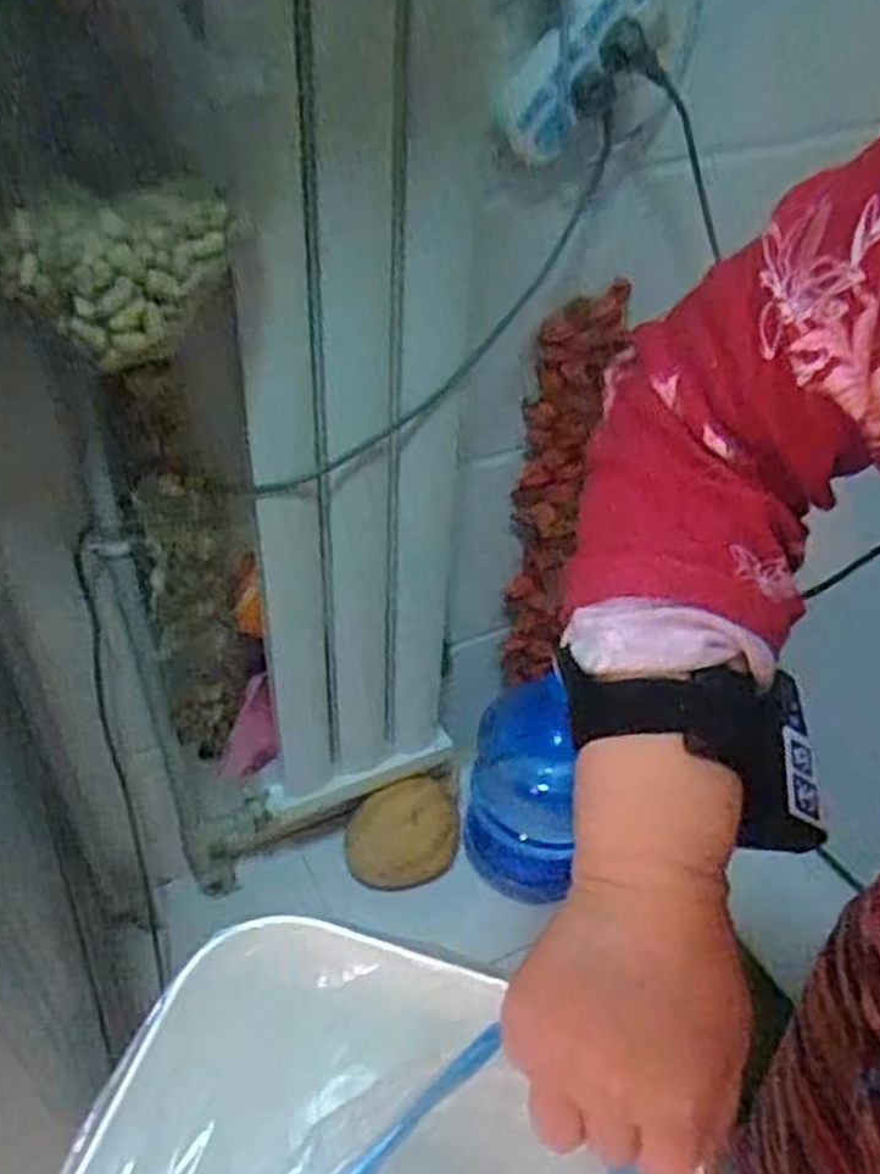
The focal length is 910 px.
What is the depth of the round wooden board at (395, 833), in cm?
128.4
